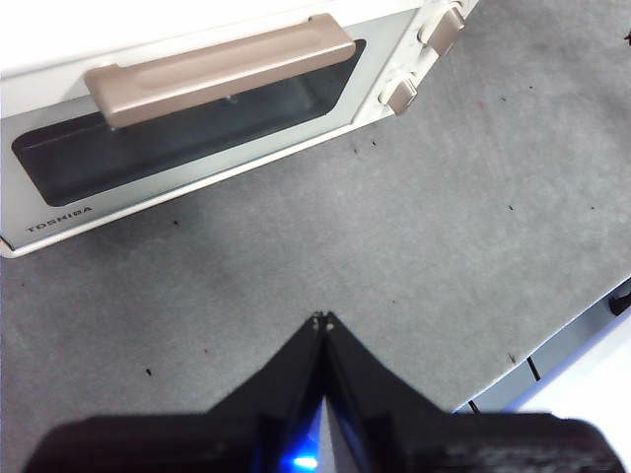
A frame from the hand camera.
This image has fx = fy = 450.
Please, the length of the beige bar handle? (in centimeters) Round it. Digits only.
13
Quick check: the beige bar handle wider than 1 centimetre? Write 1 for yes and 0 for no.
1
